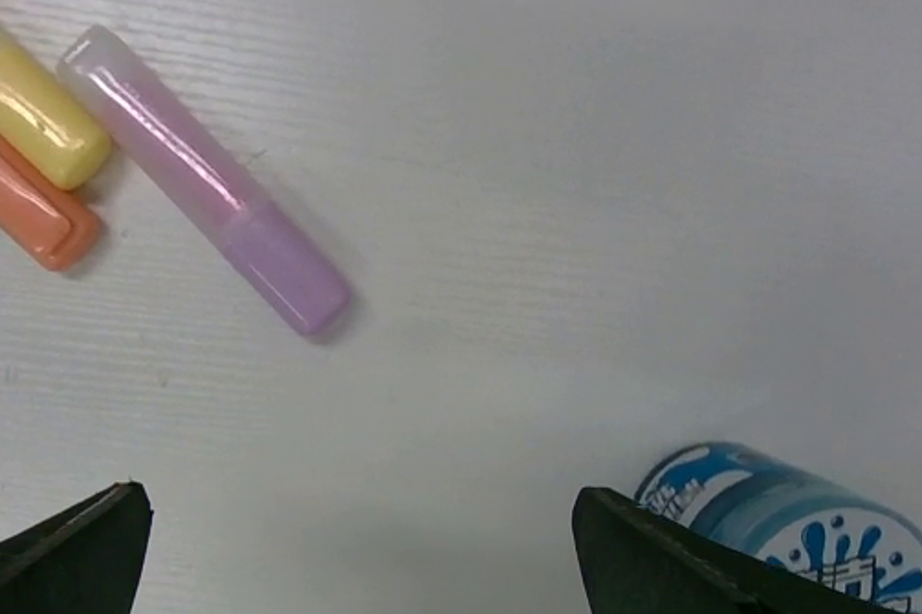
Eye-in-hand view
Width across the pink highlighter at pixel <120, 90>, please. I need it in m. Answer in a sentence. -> The pink highlighter at pixel <120, 90> is roughly 0.023 m across.
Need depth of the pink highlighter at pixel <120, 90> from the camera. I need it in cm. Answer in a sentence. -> The range from the camera to the pink highlighter at pixel <120, 90> is 22.4 cm.
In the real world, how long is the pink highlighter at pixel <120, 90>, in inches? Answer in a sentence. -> Based on the photo, the length of the pink highlighter at pixel <120, 90> is estimated at 4.6 in.
